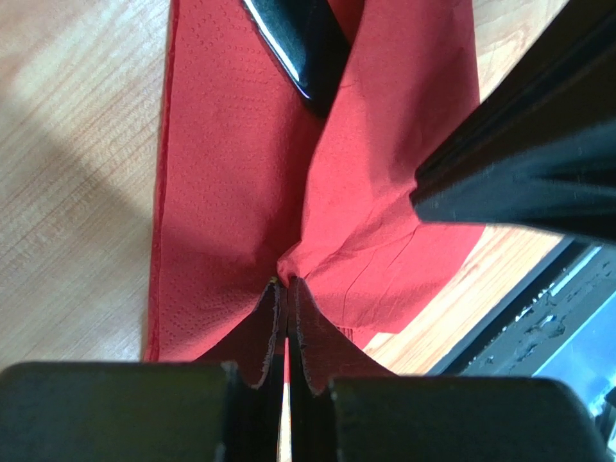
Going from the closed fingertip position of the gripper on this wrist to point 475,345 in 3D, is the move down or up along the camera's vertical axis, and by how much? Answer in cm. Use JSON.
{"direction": "down", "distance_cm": 6.1}

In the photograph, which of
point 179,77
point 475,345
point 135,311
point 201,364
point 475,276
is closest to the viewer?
point 201,364

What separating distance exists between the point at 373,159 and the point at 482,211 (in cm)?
3.8

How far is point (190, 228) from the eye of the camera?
4.75 inches

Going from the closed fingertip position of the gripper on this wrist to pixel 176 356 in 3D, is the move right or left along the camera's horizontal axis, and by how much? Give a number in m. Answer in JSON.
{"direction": "left", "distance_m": 0.038}

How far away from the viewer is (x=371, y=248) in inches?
6.39

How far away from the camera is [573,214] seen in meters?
0.116

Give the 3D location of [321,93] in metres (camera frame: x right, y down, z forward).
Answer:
(0.004, -0.039, 0.120)

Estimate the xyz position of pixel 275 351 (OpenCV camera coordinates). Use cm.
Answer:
(-0.7, 2.4, 8.4)

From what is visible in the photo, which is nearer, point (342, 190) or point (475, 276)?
point (342, 190)

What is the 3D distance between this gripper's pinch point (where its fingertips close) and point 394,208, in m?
0.049

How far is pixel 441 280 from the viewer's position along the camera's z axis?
198mm

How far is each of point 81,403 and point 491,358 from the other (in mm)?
331

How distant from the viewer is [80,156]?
0.315 ft

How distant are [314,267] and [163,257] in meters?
0.054

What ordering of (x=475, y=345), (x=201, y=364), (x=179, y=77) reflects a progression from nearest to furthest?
1. (x=201, y=364)
2. (x=179, y=77)
3. (x=475, y=345)

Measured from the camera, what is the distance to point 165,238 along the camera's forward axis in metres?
0.119

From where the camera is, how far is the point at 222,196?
0.396 ft

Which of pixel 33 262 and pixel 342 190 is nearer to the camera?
pixel 33 262

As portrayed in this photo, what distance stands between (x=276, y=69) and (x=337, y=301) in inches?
3.66

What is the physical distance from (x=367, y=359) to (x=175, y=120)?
0.239ft

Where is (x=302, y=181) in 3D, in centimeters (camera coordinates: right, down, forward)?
(-0.2, -1.6, 13.3)

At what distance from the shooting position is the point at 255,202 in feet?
0.420

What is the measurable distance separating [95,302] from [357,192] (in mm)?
88

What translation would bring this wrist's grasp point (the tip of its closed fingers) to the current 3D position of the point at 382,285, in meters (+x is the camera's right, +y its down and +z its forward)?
(0.038, 0.003, 0.028)

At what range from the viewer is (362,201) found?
14.6cm

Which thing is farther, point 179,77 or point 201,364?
point 179,77
